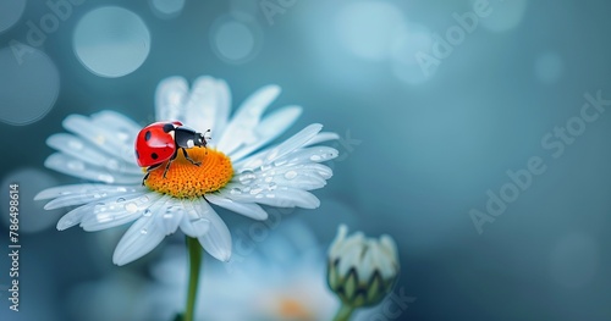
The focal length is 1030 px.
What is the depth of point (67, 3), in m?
0.179
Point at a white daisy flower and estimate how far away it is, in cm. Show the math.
Pixel: (185, 182)
Edges: (36, 197), (336, 150)
Size in the image = √((336 − 36)² + (197 − 150)²) = 304 px
Real size ≈ 3.9 cm
Depth = focal length × real size ÷ size in the image = 1030 × 3.9 ÷ 304 = 13.2 cm
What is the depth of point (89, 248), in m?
0.166
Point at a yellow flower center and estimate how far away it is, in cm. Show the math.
Pixel: (192, 173)
Edges: (146, 184), (230, 165)
Size in the image = √((230 − 146)² + (184 − 165)²) = 86 px
Real size ≈ 1.1 cm
Depth = focal length × real size ÷ size in the image = 1030 × 1.1 ÷ 86 = 13.2 cm
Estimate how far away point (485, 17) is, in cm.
18.5
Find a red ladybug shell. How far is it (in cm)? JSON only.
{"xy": [155, 144], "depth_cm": 13.2}
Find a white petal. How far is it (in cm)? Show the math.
Pixel: (84, 189)
Edges: (34, 197), (143, 187)
Size in the image = √((143 − 34)² + (197 − 187)²) = 109 px
Real size ≈ 1.4 cm
Depth = focal length × real size ÷ size in the image = 1030 × 1.4 ÷ 109 = 13.2 cm
